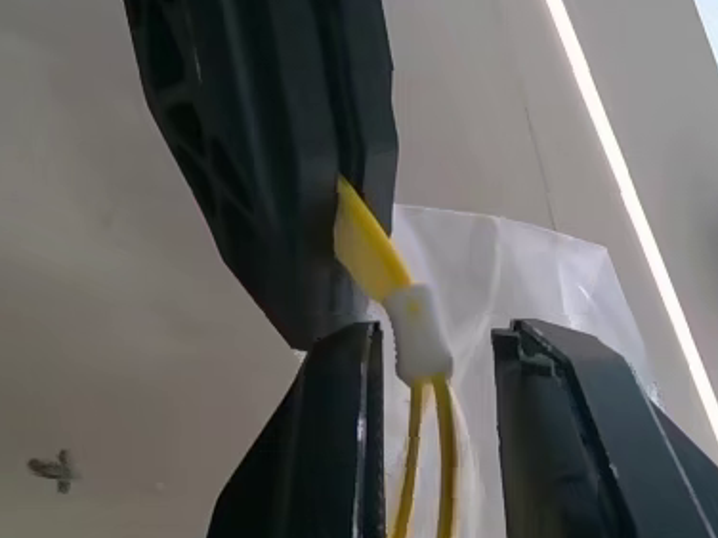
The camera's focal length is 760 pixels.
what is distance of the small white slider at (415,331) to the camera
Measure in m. Around 0.087 meters.
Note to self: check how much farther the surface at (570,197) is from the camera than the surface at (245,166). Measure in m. The surface at (570,197) is farther by 0.253 meters.
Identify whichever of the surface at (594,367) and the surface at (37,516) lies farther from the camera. The farther one is the surface at (37,516).
